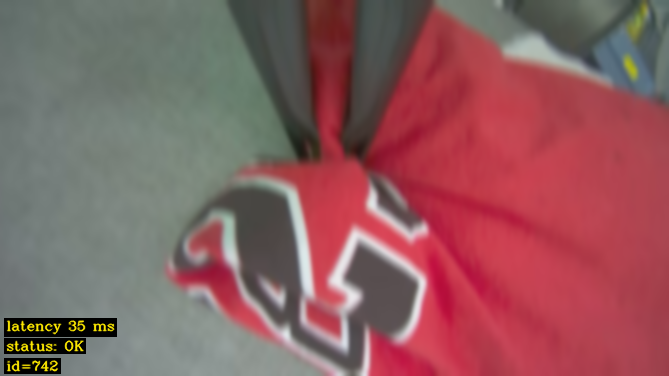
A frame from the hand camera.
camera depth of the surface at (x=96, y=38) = 108 millimetres
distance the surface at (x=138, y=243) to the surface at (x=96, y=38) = 94 millimetres
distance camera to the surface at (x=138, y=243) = 97 millimetres
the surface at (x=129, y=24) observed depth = 110 millimetres
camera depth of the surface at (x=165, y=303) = 96 millimetres
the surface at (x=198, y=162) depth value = 102 millimetres
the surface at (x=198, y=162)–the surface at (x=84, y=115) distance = 53 millimetres
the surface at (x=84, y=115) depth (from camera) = 102 millimetres
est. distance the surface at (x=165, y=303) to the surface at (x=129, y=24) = 121 millimetres
